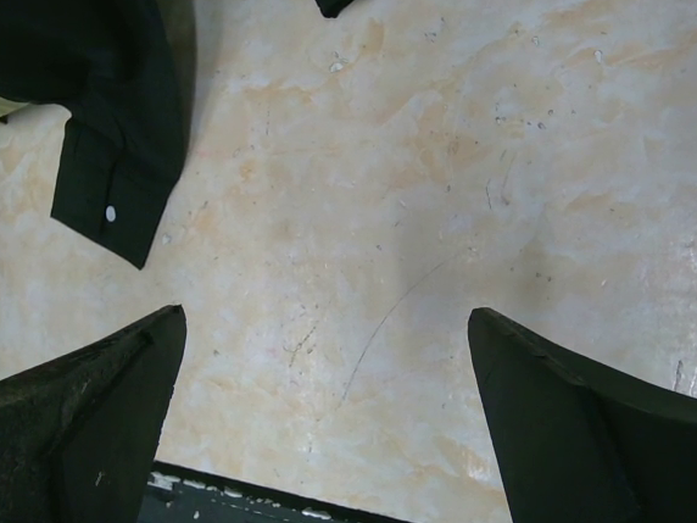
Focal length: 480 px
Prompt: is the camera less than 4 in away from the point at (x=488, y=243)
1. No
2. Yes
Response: 1

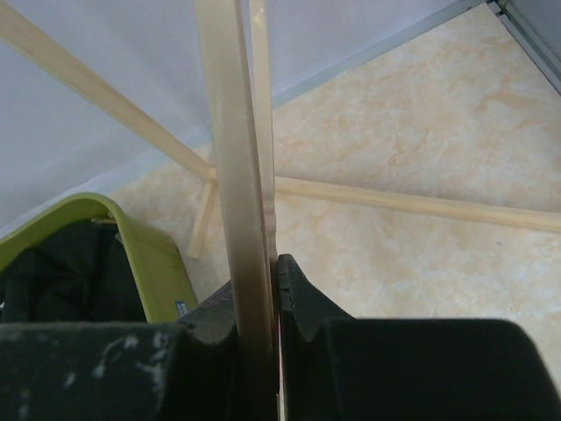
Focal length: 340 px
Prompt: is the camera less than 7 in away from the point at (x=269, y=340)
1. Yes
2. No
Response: 1

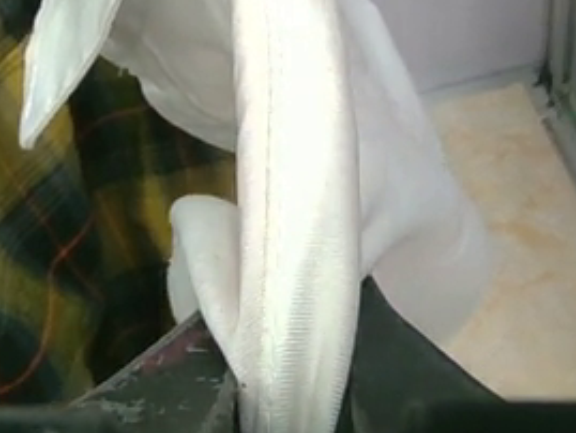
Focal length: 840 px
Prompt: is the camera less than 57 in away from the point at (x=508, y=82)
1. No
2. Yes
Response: 2

